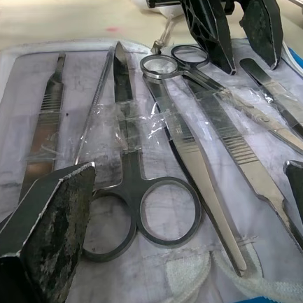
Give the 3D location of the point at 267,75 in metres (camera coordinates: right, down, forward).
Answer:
(0.070, -0.045, 0.160)

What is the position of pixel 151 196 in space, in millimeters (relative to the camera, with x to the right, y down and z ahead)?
(0, 17, 104)

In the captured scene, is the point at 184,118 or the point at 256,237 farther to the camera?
the point at 184,118

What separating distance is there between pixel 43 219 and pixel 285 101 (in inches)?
5.14

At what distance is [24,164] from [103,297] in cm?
6.4

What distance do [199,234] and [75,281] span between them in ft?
0.137

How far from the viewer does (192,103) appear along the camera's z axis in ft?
0.463

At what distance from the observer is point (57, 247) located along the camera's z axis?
0.067 m

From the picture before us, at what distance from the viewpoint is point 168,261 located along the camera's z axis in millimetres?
87

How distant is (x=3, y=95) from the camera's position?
5.79 inches

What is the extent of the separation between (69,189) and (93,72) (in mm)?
102

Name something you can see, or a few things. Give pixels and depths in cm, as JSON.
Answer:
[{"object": "silver instruments", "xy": [193, 164], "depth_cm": 11.1}]

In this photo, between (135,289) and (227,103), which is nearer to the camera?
(135,289)

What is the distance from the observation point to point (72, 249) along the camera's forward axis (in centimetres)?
7.7

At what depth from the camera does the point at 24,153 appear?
119 mm

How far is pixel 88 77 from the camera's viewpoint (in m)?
0.158

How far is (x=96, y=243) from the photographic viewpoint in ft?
0.304

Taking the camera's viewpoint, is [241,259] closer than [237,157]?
Yes
